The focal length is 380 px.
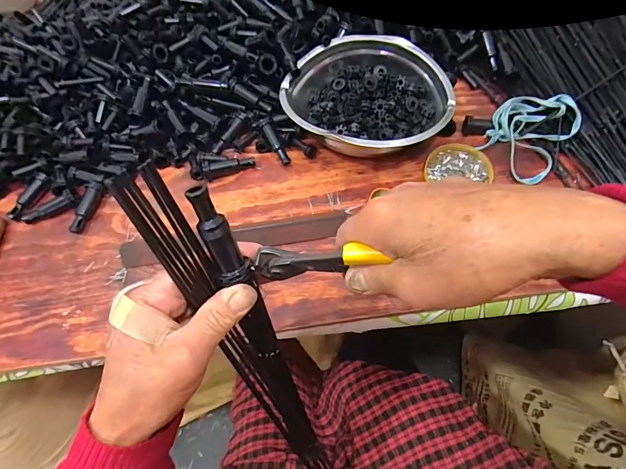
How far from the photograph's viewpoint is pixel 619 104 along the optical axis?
1.542ft

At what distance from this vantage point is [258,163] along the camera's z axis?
0.52 m

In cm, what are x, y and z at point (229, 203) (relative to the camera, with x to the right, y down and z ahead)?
(-10.6, -4.0, 49.6)

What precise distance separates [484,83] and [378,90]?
17.6 cm

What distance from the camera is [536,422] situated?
680 millimetres

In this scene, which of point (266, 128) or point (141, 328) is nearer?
point (141, 328)

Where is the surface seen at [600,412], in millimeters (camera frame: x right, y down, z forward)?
(529, 328, 659)

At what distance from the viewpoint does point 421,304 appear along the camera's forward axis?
7.10 inches

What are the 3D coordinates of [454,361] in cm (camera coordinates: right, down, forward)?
(41.6, 37.2, 107.8)

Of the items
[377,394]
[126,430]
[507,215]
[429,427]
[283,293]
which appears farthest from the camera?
[377,394]

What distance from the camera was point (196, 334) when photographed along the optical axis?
0.771ft

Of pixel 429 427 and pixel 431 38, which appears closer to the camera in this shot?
pixel 429 427

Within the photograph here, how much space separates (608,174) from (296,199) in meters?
0.39

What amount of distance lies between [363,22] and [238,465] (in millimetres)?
660

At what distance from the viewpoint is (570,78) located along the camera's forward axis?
1.631ft

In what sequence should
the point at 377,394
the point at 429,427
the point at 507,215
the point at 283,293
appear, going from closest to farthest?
the point at 507,215, the point at 283,293, the point at 429,427, the point at 377,394

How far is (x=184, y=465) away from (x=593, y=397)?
3.317 feet

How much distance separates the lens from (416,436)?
47.9cm

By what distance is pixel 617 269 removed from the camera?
133 millimetres

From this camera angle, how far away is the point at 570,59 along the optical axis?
20.09 inches

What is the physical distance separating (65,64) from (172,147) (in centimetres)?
18.3

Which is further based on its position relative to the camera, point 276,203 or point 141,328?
point 276,203

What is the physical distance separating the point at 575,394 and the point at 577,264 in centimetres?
78.0
